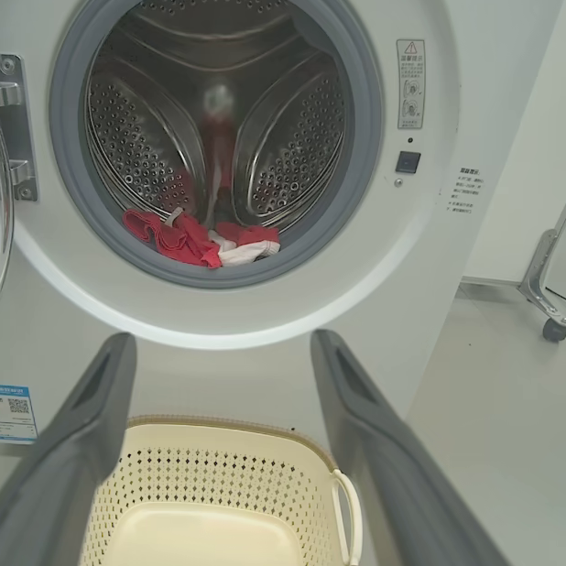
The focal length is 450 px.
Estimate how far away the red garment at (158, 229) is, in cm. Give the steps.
Real span ~ 10.7 cm
Endpoints: (122, 217), (218, 249)
Span in the image = sqrt((218 - 122)**2 + (249 - 217)**2) = 101 px
Depth = focal length * real span / span in the image = 450 * 10.7 / 101 = 47.7 cm
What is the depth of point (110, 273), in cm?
49.0
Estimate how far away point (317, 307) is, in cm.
50.5
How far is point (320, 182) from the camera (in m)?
0.45
